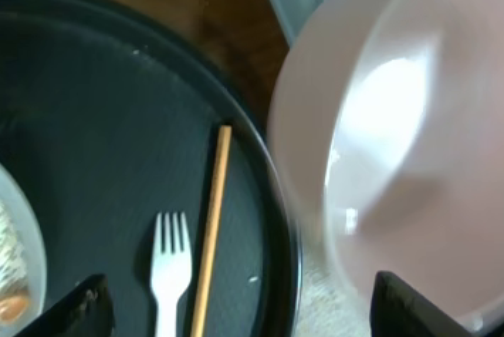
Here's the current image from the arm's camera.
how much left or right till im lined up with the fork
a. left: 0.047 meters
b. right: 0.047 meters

a. left: 0.047 meters

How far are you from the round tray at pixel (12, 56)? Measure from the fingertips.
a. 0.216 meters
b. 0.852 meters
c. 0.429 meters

a. 0.216 meters

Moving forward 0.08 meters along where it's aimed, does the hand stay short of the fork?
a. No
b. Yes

b. Yes

